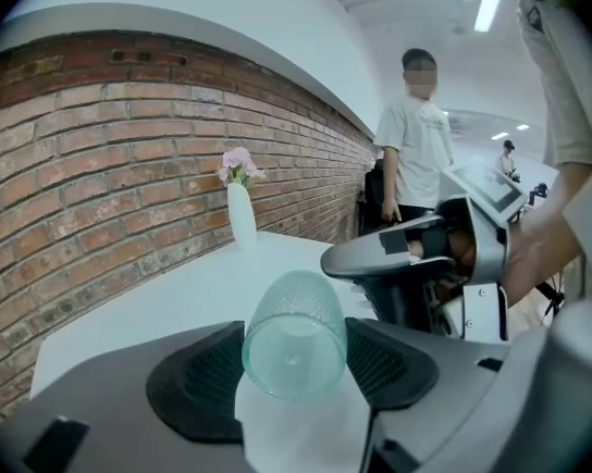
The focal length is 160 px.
Please report the distance between the lens and the table seen at column 174, row 298. Report lengths in cm. Answer in a sentence. -> It's 28.9 cm away.
Find the distance between the spot at column 236, row 215 and the camera. Report lengths in cm. Tell me briefly. -> Roughly 45.8 cm.
Using depth, how far is the spot at column 292, row 129 from the table seen at column 174, row 298 (cm)? Tell me briefly. -> Best guess: 82.0 cm.
whats closer to the camera the spot at column 275, row 330 or the spot at column 322, row 226
Answer in a sentence. -> I'd say the spot at column 275, row 330.
Estimate depth: the spot at column 323, row 179. Report lengths in cm. Answer in a sentence. -> The camera is 104.1 cm from the spot at column 323, row 179.
Which is at a greater distance from the camera, the spot at column 292, row 129 or the spot at column 250, row 141? Tell me briefly. -> Probably the spot at column 292, row 129.
How far apart, point to point, are the spot at column 236, row 215 and the spot at column 250, row 141 (cm)? Tell me briefly. -> Best guess: 31.0 cm.
